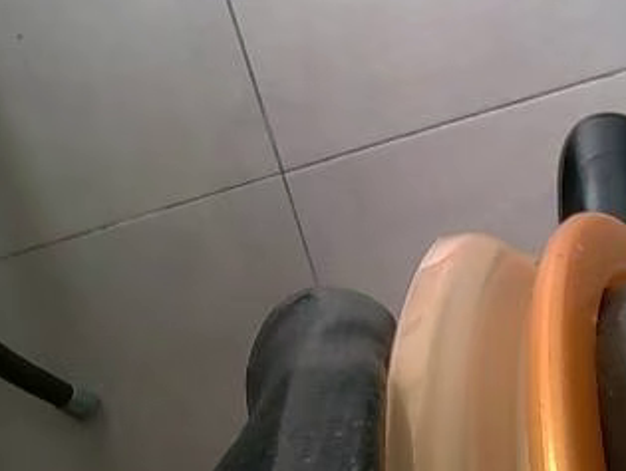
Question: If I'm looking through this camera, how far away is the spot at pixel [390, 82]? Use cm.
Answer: Roughly 63.5 cm.

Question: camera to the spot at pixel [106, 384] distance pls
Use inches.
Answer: I'd estimate 28.5 in.

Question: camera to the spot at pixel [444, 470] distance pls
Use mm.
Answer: Looks like 78 mm.

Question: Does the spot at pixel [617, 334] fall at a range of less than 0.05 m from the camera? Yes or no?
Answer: no

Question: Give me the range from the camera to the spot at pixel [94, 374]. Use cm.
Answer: 72.6 cm from the camera.

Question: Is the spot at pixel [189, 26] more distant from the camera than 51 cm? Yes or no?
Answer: yes

